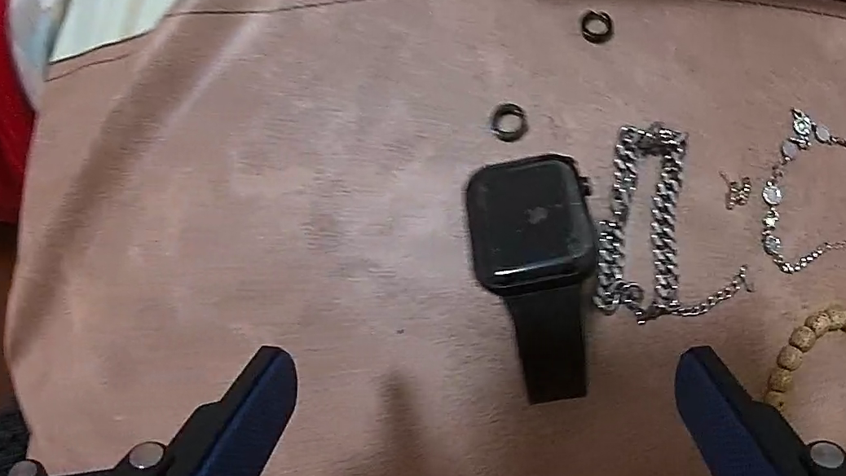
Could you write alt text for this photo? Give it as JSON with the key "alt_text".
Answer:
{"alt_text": "A robot gripper's view of a smartwatch and assorted jewelry laid out on a pinkish-brown surface."}
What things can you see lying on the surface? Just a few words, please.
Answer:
Black smartwatch, two dark rings, silver chains, small silver trinket, tan beaded strand
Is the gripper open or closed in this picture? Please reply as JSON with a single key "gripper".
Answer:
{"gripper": "open"}
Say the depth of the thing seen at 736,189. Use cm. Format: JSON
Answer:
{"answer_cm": 17.1}
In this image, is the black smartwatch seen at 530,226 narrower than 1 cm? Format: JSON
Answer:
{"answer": false}
